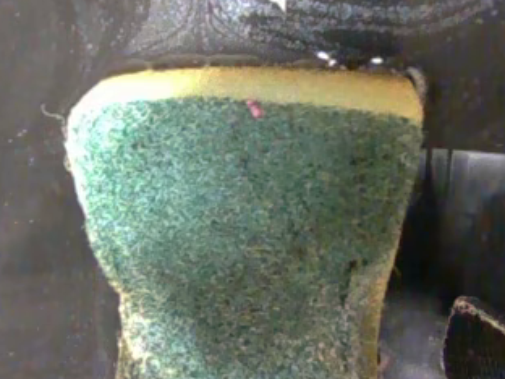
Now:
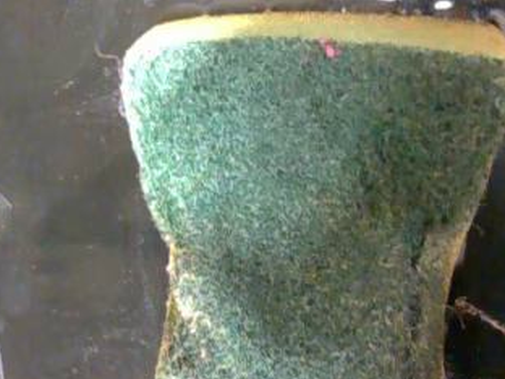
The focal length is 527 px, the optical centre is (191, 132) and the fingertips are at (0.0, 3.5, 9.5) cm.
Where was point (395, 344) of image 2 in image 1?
[329, 378]
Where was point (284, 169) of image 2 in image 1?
[217, 219]
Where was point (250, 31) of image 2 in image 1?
[184, 91]
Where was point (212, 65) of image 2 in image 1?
[149, 125]
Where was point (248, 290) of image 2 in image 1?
[191, 332]
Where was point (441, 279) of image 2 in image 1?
[368, 315]
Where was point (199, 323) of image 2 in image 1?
[149, 363]
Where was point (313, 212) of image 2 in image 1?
[245, 259]
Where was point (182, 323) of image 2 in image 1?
[132, 363]
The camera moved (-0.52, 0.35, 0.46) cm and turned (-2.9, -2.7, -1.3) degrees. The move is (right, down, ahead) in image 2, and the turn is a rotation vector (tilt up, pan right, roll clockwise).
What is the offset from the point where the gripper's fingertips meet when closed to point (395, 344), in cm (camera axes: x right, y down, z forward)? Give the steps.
Match in image 1: (329, 378)
Lens distortion: small
Without the rotation = (329, 378) rotated by (2.9, 2.7, 1.3) degrees = (347, 352)
Shift in x = 347 - 395 = -48 px
Pixels from centre = 347 - 191 = 156 px
Depth = (focal length × move right - pixels from centre × move ahead) / shift = (527 × (-0.52) - 156 × 0.46) / (-48) = (-274.04 - 71.76) / (-48) = -345.8 / (-48) = 7.2 cm
Right of the camera = (x - centre x) × depth / focal length = (395 - 191) × 7.2 / 527 = 2.8 cm
Down from the camera = (y - centre y) × depth / focal length = (344 - 132) × 7.2 / 527 = 2.9 cm
From the fingertips = (right, down, depth) - fingertips = (2.8, 2.9, 7.2) - (0.0, 3.5, 9.5) = (2.8, -0.6, -2.3) cm
Would the fingertips close on that exact spot? maybe
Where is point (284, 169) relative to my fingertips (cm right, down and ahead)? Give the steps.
Match in image 1: (217, 219)
Lens distortion: small
Without the rotation = (217, 219) rotated by (2.9, 2.7, 1.3) degrees = (240, 193)
Shift in x = 240 - 284 = -44 px
Pixels from centre = 240 - 191 = 49 px
Depth = (focal length × move right - pixels from centre × move ahead) / shift = (527 × (-0.52) - 49 × 0.46) / (-44) = (-274.04 - 22.54) / (-44) = -296.58 / (-44) = 6.7 cm
Right of the camera = (x - centre x) × depth / focal length = (284 - 191) × 6.7 / 527 = 1.2 cm
Down from the camera = (y - centre y) × depth / focal length = (169 - 132) × 6.7 / 527 = 0.5 cm
From the fingertips = (right, down, depth) - fingertips = (1.2, 0.5, 6.7) - (0.0, 3.5, 9.5) = (1.2, -3.0, -2.8) cm
Would the fingertips close on that exact spot? no
